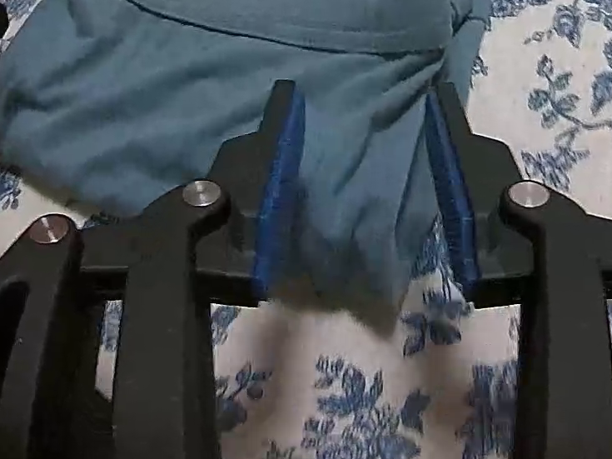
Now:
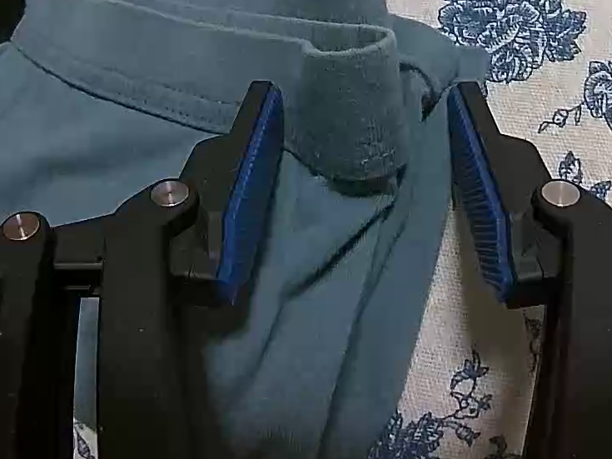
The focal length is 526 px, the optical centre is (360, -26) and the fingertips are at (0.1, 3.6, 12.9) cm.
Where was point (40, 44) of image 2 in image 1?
[163, 3]
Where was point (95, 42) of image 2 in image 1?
out of view
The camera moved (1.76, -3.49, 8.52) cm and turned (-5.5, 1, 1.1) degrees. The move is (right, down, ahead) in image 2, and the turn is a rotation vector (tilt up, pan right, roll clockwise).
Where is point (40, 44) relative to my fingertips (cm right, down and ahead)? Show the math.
Same point in image 1: (163, 3)
Lens distortion: too large to triangulate
Estimated depth ~ 17.4 cm
Right of the camera ~ -12.3 cm
Down from the camera ~ 2.7 cm
From the fingertips = (right, down, depth) - fingertips = (-12.3, 2.7, 17.4) - (0.1, 3.6, 12.9) = (-12.4, -0.9, 4.5) cm
Would closing now pinch that exact spot? no
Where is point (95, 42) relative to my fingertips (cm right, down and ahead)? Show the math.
Same point in image 1: out of view, so can't triangulate
Estimated depth ~ 16.7 cm
Right of the camera ~ -9.3 cm
Down from the camera ~ 2.4 cm
From the fingertips = (right, down, depth) - fingertips = (-9.3, 2.4, 16.7) - (0.1, 3.6, 12.9) = (-9.4, -1.2, 3.8) cm
Would closing now pinch that exact spot? no
